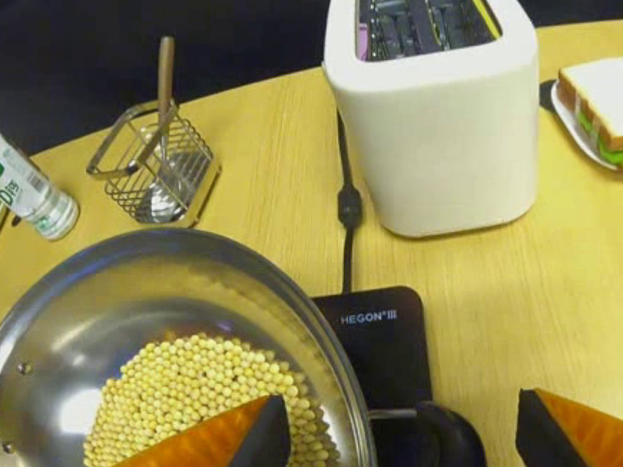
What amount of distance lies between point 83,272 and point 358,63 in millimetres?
215

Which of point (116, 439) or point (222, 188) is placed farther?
point (222, 188)

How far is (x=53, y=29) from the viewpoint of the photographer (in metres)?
0.60

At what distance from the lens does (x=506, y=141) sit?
240 millimetres

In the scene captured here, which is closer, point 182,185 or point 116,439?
point 116,439

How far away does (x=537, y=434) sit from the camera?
4.43 inches

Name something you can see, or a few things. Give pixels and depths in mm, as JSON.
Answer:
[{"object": "toaster", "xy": [434, 93], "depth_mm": 215}, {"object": "cooktop", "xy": [381, 351], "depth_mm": 248}]

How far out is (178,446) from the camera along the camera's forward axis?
0.11 metres

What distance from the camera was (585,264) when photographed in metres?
0.27

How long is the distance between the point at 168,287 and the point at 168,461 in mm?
170

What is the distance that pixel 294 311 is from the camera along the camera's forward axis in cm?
20.0

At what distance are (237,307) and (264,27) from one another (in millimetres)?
543

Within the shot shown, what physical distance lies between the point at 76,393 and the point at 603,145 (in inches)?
16.98

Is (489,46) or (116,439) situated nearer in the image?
(489,46)

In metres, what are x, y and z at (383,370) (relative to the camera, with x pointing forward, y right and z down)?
(0.241, 0.037, 0.085)

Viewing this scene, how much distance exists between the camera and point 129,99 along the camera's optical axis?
734 millimetres

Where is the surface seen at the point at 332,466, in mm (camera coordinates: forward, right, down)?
(200, 5, 129)

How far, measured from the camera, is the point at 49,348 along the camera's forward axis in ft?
0.89
